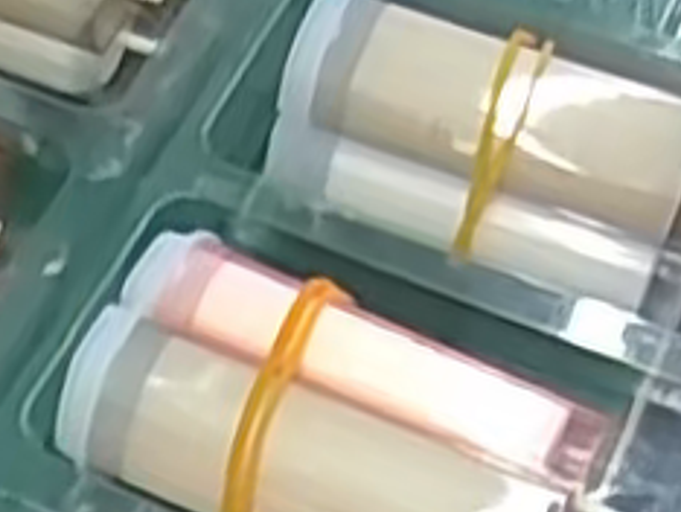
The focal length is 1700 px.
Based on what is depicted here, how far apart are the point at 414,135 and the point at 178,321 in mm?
47

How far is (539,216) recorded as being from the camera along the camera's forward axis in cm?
24.7

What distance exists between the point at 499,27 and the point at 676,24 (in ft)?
0.087

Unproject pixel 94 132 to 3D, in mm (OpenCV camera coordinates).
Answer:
(-41, -20, 279)

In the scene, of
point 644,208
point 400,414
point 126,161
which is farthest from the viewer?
point 126,161

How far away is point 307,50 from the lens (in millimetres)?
249

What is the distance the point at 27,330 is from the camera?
260 mm

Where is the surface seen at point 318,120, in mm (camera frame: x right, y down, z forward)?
(-3, -20, 251)

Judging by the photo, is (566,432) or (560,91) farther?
(560,91)

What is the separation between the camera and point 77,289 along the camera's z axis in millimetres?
265

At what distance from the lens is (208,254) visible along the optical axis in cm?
22.8

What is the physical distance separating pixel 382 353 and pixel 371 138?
0.127ft

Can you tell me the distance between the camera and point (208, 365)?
0.220m

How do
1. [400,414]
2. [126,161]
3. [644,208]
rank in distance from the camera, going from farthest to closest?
1. [126,161]
2. [644,208]
3. [400,414]

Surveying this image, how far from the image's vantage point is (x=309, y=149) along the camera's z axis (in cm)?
25.3

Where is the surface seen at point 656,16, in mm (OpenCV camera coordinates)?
(48, -36, 261)

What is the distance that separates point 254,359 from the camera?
0.220 m

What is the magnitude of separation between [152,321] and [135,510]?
2.5 cm

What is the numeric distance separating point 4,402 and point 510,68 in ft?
0.295

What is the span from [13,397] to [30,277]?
0.065 feet

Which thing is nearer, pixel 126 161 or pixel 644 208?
pixel 644 208

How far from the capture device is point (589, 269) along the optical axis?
246mm
